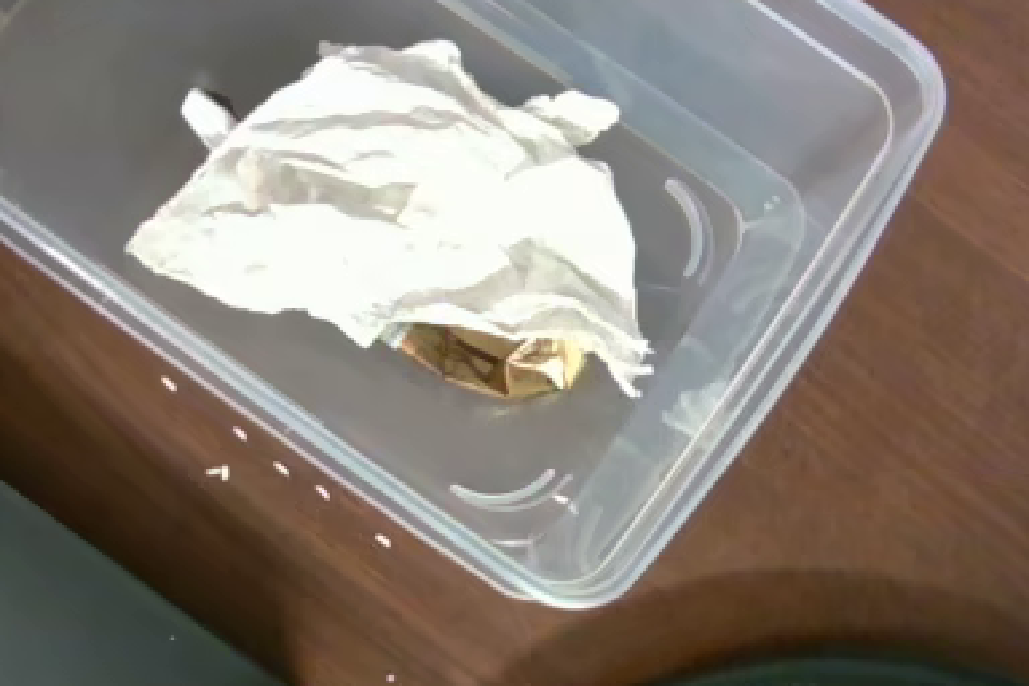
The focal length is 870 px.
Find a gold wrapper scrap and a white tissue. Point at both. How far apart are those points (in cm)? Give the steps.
Gold wrapper scrap: pixel (505, 368), depth: about 29.9 cm
White tissue: pixel (392, 204), depth: about 29.2 cm
Offset in the image plane: about 6.6 cm
Depth offset = 29.9 - 29.2 = 0.7 cm
Distance = sqrt(offset in the image plane^2 + depth offset^2) = sqrt(6.6^2 + 0.7^2) = 6.6 cm
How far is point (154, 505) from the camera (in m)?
0.324
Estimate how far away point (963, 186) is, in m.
0.346
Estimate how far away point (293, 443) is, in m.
0.326
